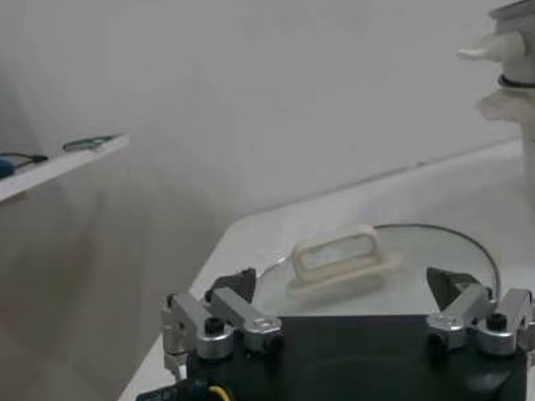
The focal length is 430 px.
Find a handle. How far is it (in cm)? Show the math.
Position in the image: (501, 47)
Edge pixels: (457, 53), (524, 44)
Apparent size = sqrt((524 - 457)^2 + (53 - 44)^2) = 68 px
Real size: about 6.5 cm
Depth = focal length * real size / apparent size = 430 * 6.5 / 68 = 41.1 cm
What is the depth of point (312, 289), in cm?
42.5
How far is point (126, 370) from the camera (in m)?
0.92
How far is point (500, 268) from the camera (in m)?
0.39
